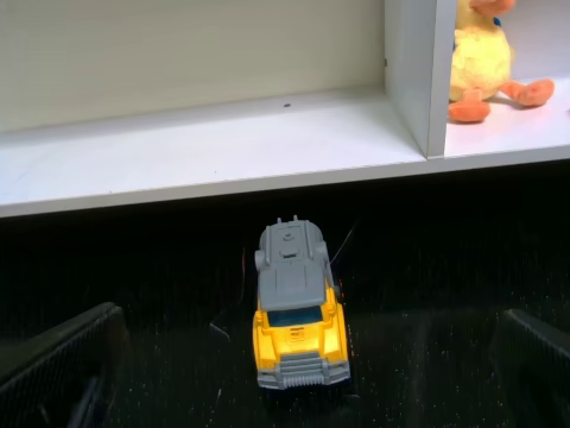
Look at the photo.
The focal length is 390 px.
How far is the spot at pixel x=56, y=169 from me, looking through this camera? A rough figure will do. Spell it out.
thirty-seven centimetres
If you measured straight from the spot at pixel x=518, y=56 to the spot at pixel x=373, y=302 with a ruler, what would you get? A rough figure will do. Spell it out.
twenty-nine centimetres
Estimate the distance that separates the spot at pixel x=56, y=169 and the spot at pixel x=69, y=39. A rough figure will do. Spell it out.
seventeen centimetres
